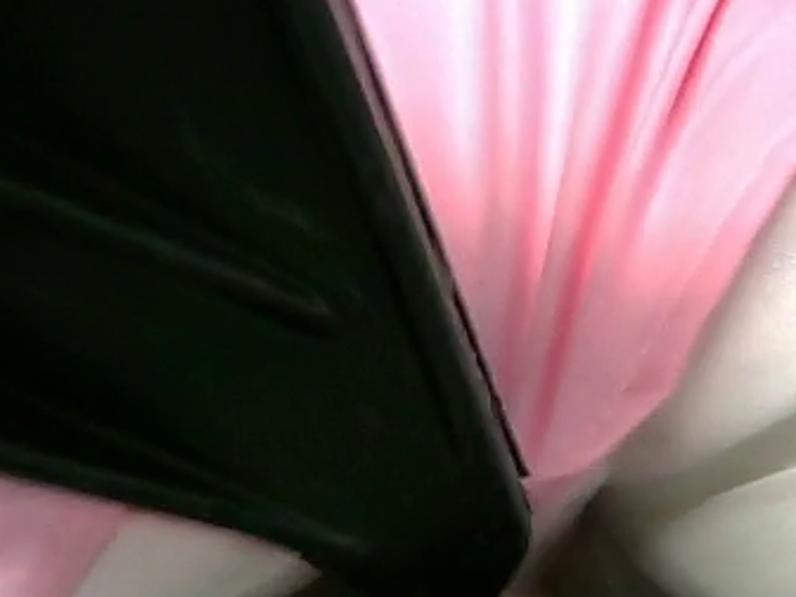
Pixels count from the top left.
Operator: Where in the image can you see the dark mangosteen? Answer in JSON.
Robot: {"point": null}
